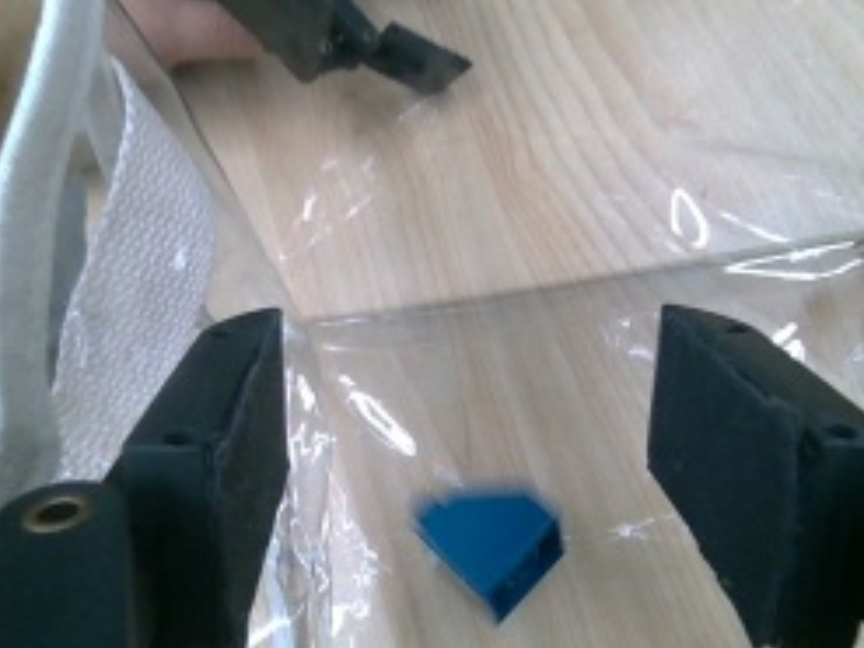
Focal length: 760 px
How wide does the dark blue plastic building brick at pixel (491, 530) measure? Answer in a sentence.
The span of the dark blue plastic building brick at pixel (491, 530) from edge to edge is 3.7 cm.
So how far away from us is the dark blue plastic building brick at pixel (491, 530) in this picture? Answer in a sentence.
The camera sees the dark blue plastic building brick at pixel (491, 530) at a depth of 25.9 cm.
